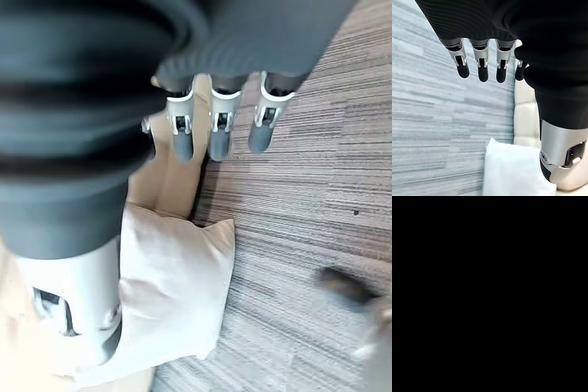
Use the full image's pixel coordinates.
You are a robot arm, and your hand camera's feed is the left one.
1. What's the depth of the point at [29, 380] in this frame?
approximately 23.4 in
2. Need the farther of the point at [236, 315] and the point at [69, 318] from the camera.
the point at [236, 315]
3. I want to know how far the point at [194, 24] is from the camera.
approximately 2.6 in
4. For this image, determine the depth of the point at [312, 157].
approximately 27.9 in
5. For the point at [219, 368] and the point at [359, 248], which is farther from the camera?
the point at [219, 368]
6. In three-dimensional space, how far apart are the point at [312, 157] and the point at [194, 24]?
approximately 27.9 in
7. distance from the point at [236, 315] to the point at [359, 248]?
approximately 13.6 in
